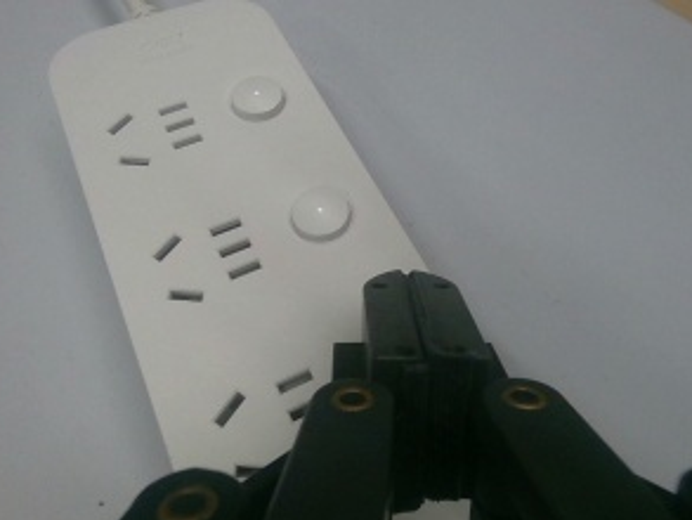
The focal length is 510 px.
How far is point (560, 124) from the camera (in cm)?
18.0
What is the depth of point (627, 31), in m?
0.202
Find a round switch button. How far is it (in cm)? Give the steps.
Pixel: (256, 95)
Edge pixels: (232, 98), (284, 98)
Apparent size = 284 − 232 = 52 px
True size ≈ 1.4 cm
Distance = focal length × true size / apparent size = 510 × 1.4 / 52 = 13.7 cm
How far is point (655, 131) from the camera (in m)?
0.181
